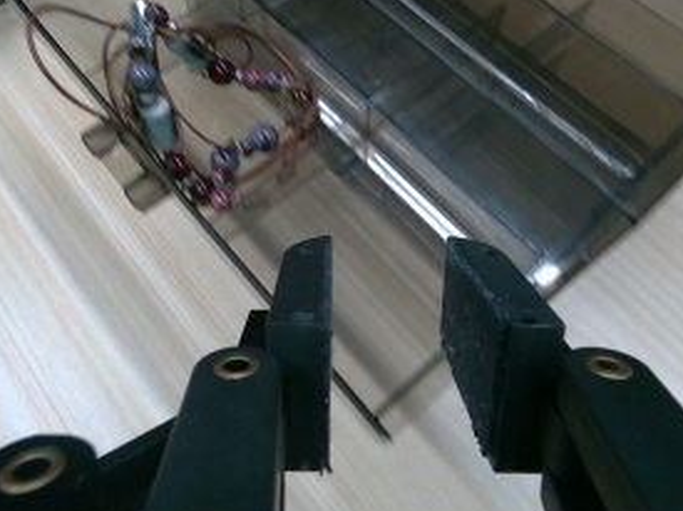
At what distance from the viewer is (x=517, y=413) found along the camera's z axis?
0.077m

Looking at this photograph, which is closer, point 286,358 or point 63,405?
point 286,358

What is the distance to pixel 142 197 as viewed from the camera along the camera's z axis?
0.540 ft

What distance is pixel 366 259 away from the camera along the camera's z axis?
246 millimetres

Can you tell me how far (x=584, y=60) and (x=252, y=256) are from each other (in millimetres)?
183

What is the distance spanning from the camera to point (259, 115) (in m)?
0.278

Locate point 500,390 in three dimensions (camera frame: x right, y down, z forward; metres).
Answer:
(0.023, 0.019, 0.077)

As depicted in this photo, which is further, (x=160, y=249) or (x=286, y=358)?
(x=160, y=249)

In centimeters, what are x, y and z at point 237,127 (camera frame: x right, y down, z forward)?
(-5.3, -6.5, 27.4)

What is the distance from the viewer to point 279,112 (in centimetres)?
27.9

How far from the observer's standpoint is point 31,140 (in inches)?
10.46

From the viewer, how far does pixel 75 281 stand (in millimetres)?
236

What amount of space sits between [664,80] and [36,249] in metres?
0.290

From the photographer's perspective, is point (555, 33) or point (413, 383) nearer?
point (413, 383)

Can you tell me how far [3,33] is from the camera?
0.293 meters

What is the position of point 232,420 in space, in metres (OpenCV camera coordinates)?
(-0.012, 0.019, 0.061)

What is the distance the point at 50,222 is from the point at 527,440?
0.237 meters

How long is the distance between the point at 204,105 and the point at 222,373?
23.5 cm

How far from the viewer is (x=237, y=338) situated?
22.9cm

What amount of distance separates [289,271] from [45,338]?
0.180m

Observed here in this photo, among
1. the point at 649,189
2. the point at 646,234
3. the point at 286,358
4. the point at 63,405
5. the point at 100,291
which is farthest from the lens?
the point at 646,234

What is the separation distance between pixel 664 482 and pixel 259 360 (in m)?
0.047

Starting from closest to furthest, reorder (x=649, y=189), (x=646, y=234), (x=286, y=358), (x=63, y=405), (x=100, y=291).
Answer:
1. (x=286, y=358)
2. (x=649, y=189)
3. (x=63, y=405)
4. (x=100, y=291)
5. (x=646, y=234)
